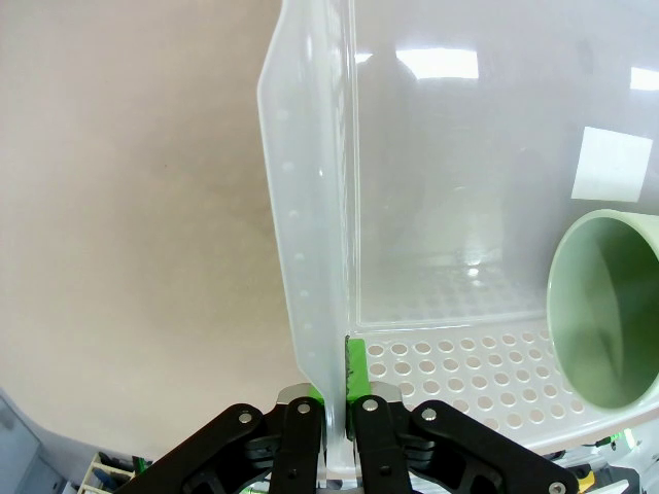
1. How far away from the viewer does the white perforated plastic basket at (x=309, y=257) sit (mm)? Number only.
86
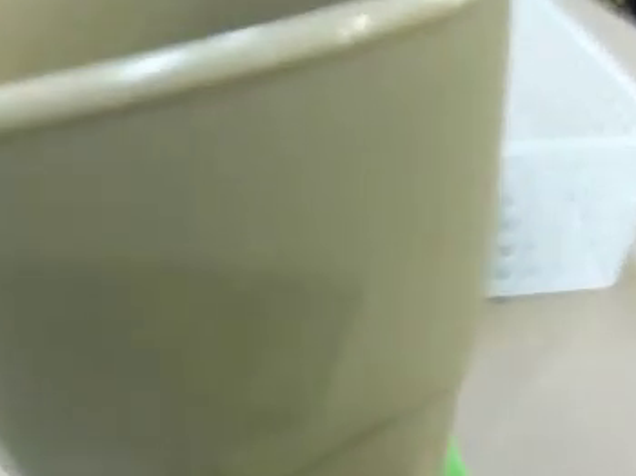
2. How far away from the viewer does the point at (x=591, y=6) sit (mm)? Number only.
598
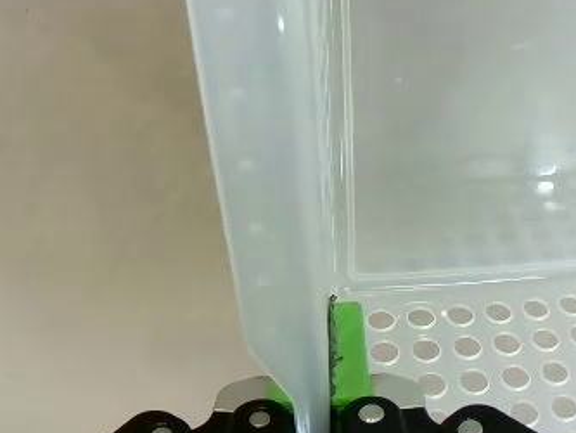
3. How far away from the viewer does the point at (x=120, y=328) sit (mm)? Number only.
236
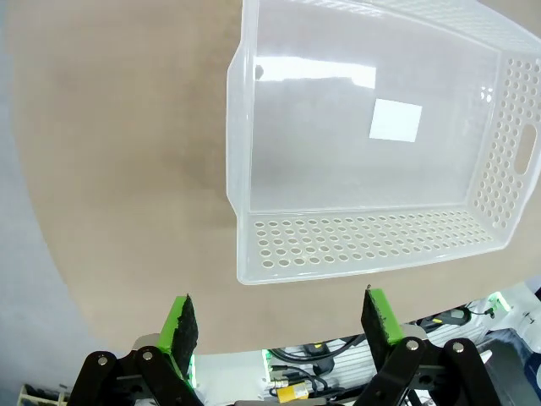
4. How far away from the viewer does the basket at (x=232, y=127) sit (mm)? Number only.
157
